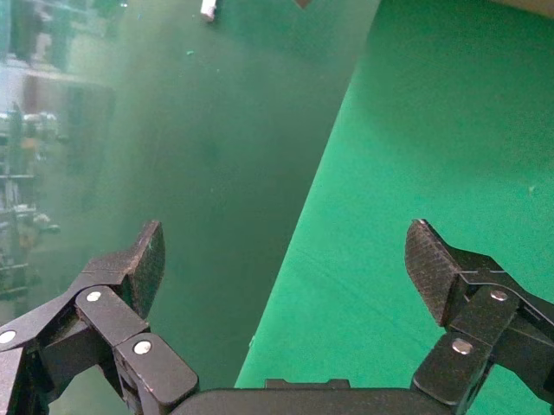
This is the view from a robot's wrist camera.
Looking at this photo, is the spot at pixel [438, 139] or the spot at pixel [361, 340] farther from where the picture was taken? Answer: The spot at pixel [361, 340].
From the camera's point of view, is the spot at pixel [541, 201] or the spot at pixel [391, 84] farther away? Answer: The spot at pixel [391, 84].
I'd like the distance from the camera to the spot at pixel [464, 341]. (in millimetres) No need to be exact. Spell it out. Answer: Eighty-nine millimetres.
